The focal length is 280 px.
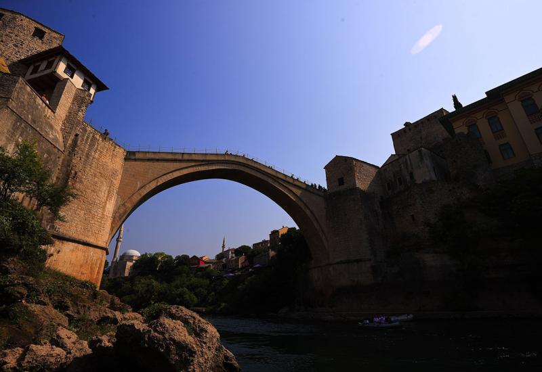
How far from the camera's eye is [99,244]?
45.1 feet

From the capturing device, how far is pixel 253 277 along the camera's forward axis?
1388 inches

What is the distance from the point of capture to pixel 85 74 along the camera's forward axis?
55.7 ft

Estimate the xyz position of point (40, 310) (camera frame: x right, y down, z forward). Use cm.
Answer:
(-611, 330, 738)

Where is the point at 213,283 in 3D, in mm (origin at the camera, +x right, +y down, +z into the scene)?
(-9705, 16402, 46531)

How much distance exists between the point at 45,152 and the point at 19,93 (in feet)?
7.85

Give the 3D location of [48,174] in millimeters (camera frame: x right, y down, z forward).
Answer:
(-8452, -425, 10547)

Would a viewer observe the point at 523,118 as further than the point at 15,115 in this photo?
Yes

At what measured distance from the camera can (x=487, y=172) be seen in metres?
21.2

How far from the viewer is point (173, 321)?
17.0 feet

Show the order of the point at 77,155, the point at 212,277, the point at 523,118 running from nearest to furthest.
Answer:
1. the point at 77,155
2. the point at 523,118
3. the point at 212,277

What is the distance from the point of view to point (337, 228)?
24.0 meters

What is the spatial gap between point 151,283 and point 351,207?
32219mm

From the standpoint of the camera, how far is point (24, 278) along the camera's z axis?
27.0 ft

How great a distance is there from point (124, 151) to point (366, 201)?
61.6 ft

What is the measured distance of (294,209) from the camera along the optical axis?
2520cm

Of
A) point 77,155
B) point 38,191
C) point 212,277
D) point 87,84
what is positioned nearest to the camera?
point 38,191

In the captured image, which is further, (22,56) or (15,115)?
(22,56)

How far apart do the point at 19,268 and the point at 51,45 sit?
18.0 metres

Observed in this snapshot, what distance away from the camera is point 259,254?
174ft

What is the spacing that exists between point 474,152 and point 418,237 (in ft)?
27.9

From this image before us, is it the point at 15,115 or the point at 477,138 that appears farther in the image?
the point at 477,138

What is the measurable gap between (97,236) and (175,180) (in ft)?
20.4
